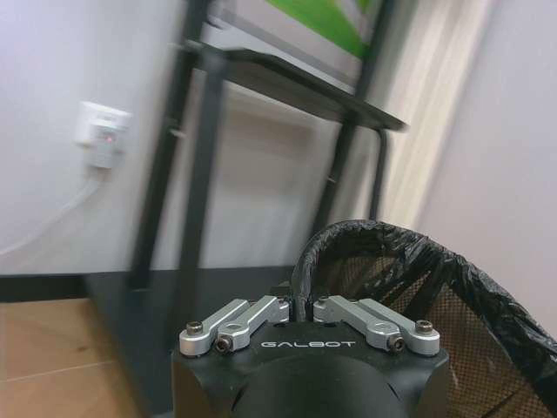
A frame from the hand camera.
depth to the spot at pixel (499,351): 0.260m.
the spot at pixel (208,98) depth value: 0.536m.
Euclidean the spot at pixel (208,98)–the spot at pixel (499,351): 0.487m.
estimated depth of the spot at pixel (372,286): 0.298m.
